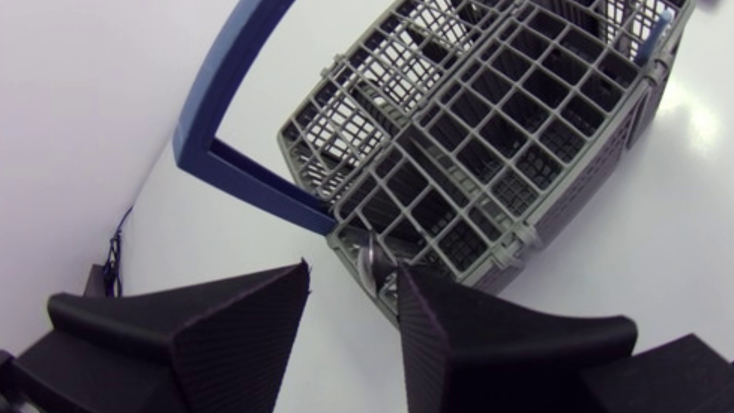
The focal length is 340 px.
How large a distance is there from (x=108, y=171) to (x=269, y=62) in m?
0.455

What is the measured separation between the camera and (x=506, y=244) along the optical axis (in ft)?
0.401

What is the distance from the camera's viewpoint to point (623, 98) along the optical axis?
10.3cm

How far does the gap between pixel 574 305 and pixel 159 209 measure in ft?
2.141

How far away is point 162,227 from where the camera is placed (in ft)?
1.777

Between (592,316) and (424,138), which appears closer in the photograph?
(424,138)

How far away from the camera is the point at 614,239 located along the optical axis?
7.43 inches

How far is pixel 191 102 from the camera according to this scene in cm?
9.5

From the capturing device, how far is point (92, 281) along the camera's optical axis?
0.643 m

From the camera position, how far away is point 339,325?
0.965ft

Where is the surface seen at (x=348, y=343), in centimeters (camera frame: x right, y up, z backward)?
(-1.6, -12.1, -28.5)

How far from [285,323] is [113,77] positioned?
0.629 meters

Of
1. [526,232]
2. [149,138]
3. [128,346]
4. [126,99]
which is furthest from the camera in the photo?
[149,138]

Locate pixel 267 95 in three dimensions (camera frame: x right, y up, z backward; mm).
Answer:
(-138, 152, -440)

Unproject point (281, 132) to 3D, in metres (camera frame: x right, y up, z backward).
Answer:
(-0.054, 0.046, -0.207)

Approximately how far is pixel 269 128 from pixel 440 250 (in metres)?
0.339

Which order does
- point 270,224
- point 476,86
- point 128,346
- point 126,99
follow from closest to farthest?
1. point 128,346
2. point 476,86
3. point 270,224
4. point 126,99

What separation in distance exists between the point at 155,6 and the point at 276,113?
0.326 meters

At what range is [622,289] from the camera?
178 mm

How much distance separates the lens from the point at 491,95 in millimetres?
150

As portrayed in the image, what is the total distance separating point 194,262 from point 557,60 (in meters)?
0.493

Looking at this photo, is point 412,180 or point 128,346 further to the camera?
point 412,180

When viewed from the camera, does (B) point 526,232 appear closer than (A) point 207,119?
No
